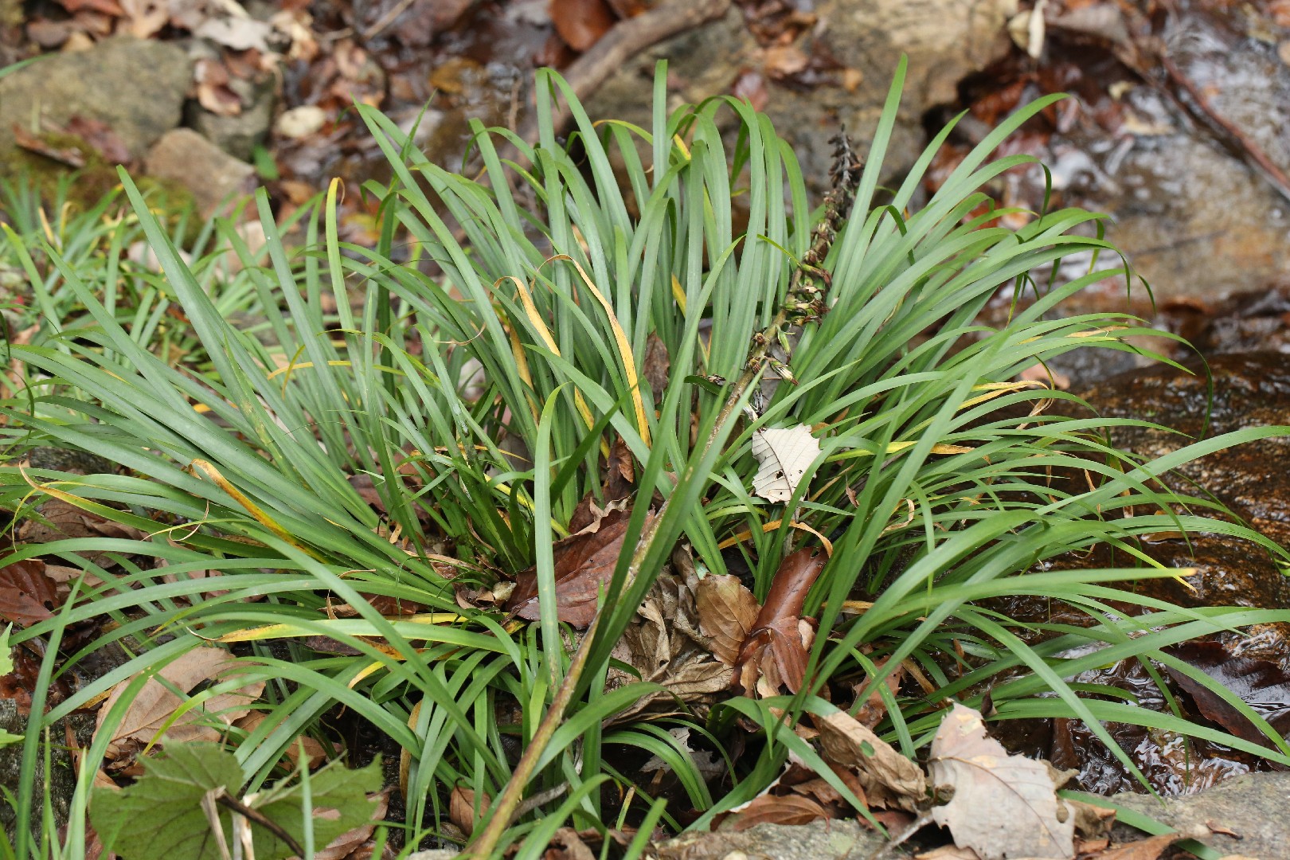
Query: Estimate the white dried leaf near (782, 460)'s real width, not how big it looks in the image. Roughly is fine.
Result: 38 mm
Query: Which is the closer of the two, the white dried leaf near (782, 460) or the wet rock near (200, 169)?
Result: the white dried leaf
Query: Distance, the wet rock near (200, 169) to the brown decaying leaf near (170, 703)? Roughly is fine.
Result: 739 mm
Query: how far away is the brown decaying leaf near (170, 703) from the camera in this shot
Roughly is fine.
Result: 544 mm
